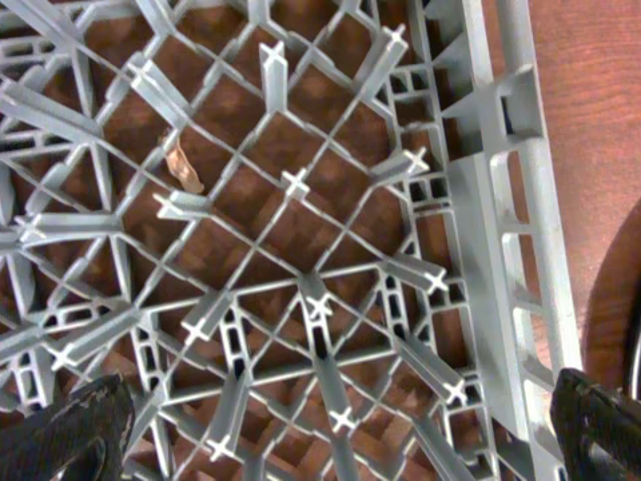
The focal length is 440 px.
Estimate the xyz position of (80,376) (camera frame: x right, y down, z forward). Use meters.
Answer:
(-0.137, 0.078, 0.255)

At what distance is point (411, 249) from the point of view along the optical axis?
271 mm

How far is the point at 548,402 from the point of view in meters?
0.227

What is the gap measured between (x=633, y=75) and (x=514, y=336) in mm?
216

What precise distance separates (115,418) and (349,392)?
198 millimetres

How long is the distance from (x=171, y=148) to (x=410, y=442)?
0.235m

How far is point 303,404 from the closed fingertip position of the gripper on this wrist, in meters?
0.188

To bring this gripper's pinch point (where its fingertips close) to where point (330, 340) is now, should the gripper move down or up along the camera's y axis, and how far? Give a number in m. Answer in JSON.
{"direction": "down", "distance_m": 0.027}

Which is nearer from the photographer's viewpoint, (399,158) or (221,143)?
(399,158)

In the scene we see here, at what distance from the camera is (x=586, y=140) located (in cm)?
29.1

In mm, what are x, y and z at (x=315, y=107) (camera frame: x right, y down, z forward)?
(-3, -83, 272)

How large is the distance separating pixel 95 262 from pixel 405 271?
0.181m

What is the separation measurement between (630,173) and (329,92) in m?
0.222

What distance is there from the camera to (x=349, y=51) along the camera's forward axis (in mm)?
272

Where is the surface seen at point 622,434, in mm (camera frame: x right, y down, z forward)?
(51, 33, 69)

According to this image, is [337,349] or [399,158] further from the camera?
[337,349]

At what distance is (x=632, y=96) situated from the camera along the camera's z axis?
293 mm

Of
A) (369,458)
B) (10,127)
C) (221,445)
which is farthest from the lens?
(369,458)

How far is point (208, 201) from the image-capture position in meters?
0.260

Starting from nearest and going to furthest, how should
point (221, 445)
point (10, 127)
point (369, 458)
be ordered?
point (221, 445) < point (10, 127) < point (369, 458)

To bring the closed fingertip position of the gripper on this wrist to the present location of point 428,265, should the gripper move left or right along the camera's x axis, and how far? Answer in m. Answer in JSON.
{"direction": "right", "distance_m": 0.048}

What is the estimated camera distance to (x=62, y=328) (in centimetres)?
25.4

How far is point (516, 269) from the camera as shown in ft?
0.733

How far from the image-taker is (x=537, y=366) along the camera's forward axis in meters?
0.221

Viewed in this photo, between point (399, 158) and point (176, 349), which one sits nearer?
point (399, 158)

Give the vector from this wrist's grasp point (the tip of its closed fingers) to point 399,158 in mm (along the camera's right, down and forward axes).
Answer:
(31, -71, 101)

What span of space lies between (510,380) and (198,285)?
7.43 inches
